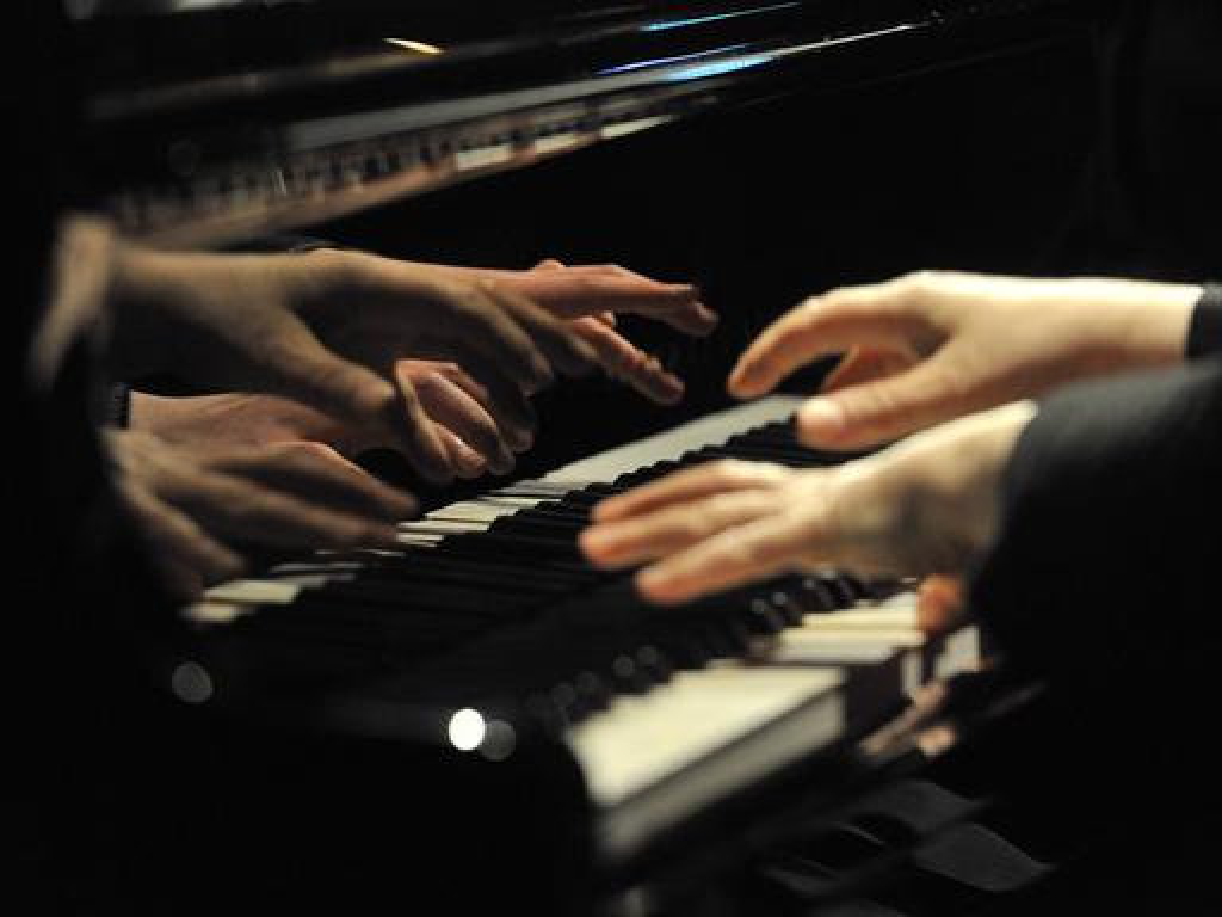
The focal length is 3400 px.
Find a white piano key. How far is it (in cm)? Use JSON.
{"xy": [700, 743], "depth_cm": 148.1}
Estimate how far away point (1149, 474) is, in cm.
156.3
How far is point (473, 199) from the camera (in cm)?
179.4
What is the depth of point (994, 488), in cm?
160.7
